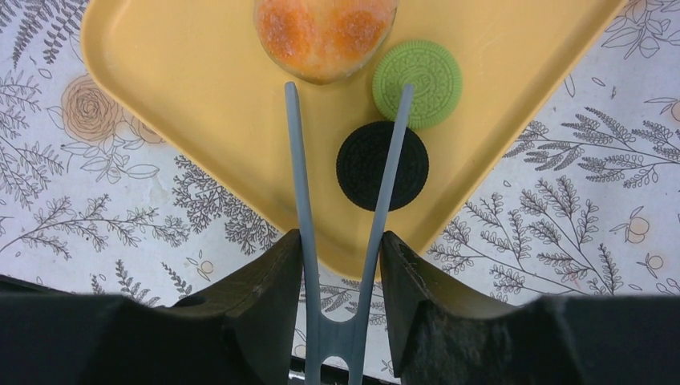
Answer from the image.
Depth reading at the surface at (208, 61)?
[A] 0.191 m
[B] 0.038 m
[C] 0.112 m
[D] 0.065 m
=> A
distance the surface at (34, 21) and the surface at (396, 169)
[A] 0.376 m
[B] 0.232 m
=> B
Which is more close to camera, the surface at (444, 362) or the surface at (116, 116)?
[A] the surface at (116, 116)
[B] the surface at (444, 362)
=> B
Please determine how far apart the surface at (444, 362) and the surface at (116, 116) are.
[A] 0.406 m
[B] 0.222 m
[C] 0.743 m
=> B
the depth at the surface at (396, 169)?
[A] 0.035 m
[B] 0.321 m
[C] 0.074 m
[D] 0.154 m
=> D
Please verify whether the lens is less than 0.1 m from the surface at (34, 21).
[A] Yes
[B] No
=> B
Find the distance between the surface at (52, 131) and the camera.
[A] 0.207 m
[B] 0.365 m
[C] 0.646 m
=> A
